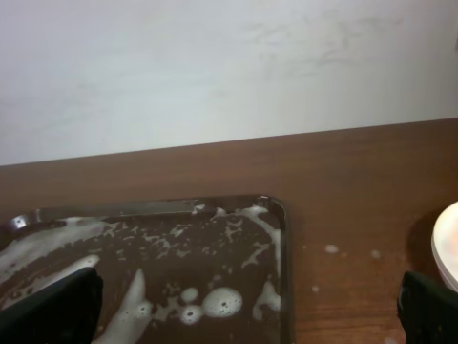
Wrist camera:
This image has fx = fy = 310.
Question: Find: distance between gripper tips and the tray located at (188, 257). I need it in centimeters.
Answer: ~27.0 cm

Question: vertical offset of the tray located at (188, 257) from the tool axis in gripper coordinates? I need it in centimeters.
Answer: 16.2 cm down

